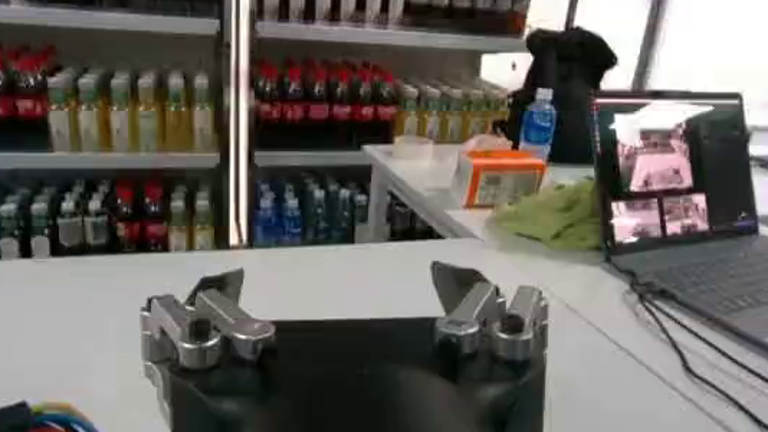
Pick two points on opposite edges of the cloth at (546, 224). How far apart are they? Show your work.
True size ~ 9.4 cm
Endpoints: (540, 190), (551, 246)
Size in the image = sqrt((551 - 540)**2 + (246 - 190)**2) = 57 px
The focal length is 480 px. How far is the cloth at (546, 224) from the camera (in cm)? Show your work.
Depth = focal length * true size / size in the image = 480 * 9.4 / 57 = 79.2 cm
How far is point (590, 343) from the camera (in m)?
0.495
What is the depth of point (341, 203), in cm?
147.2
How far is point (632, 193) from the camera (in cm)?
70.1
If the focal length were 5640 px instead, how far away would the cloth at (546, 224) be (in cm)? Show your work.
Depth = focal length * true size / size in the image = 5640 * 9.4 / 57 = 930.1 cm
